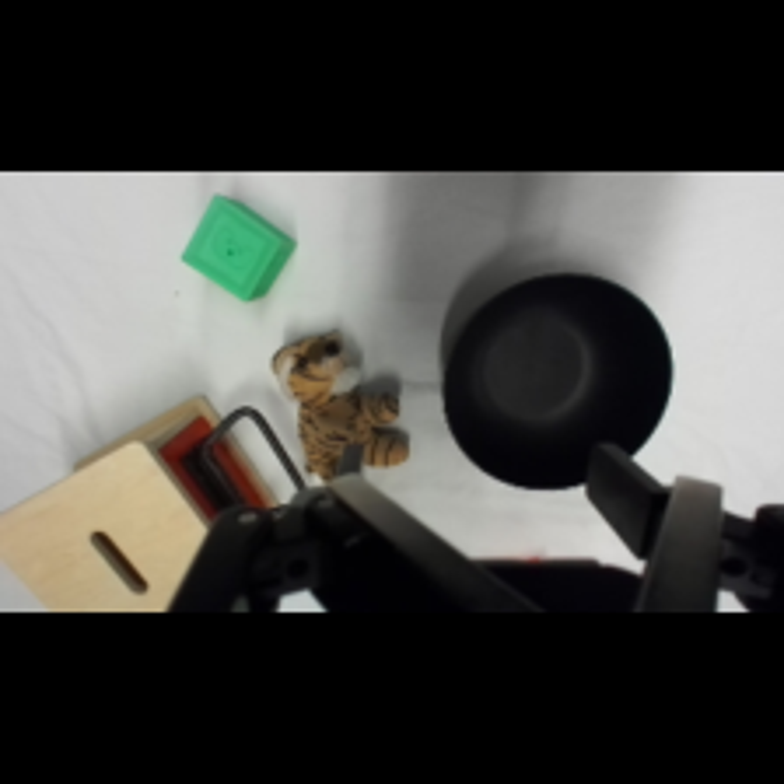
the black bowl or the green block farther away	the black bowl
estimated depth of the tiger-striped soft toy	35 centimetres
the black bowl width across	18 centimetres
